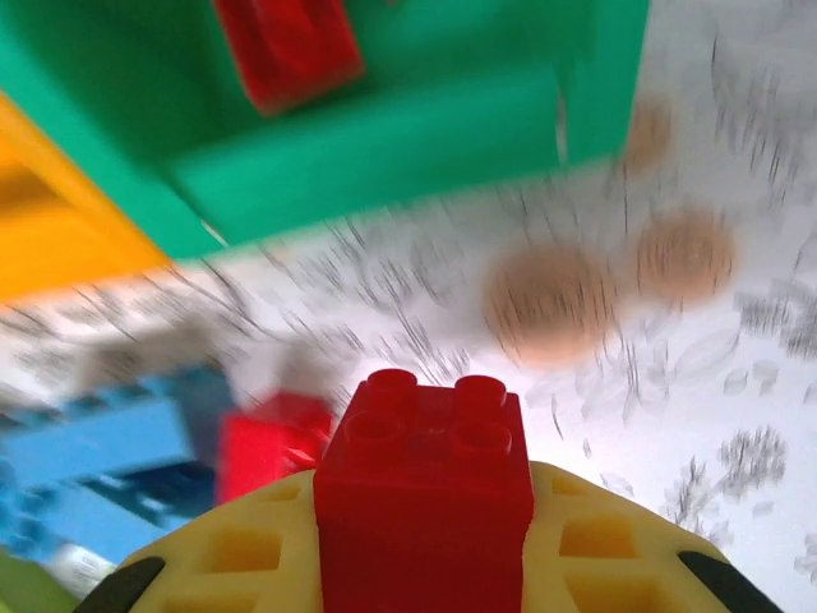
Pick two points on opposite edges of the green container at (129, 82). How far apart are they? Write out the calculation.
True size ≈ 12.6 cm
Opposite edges: (41, 128), (627, 128)
Apparent size = 627 − 41 = 586 px
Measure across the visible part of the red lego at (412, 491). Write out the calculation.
True size ≈ 3.0 cm
Opposite edges: (314, 491), (531, 491)
Apparent size = 531 − 314 = 217 px
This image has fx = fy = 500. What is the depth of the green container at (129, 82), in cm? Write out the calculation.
Depth = focal length × true size / apparent size = 500 × 12.6 / 586 = 10.8 cm
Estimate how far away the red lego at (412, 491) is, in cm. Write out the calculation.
Depth = focal length × true size / apparent size = 500 × 3.0 / 217 = 6.9 cm
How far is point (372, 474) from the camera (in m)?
0.069
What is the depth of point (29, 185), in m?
0.174
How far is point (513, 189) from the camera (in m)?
0.152
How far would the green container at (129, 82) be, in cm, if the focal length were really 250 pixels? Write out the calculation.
Depth = focal length × true size / apparent size = 250 × 12.6 / 586 = 5.4 cm
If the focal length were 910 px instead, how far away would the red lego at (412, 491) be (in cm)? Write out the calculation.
Depth = focal length × true size / apparent size = 910 × 3.0 / 217 = 12.6 cm
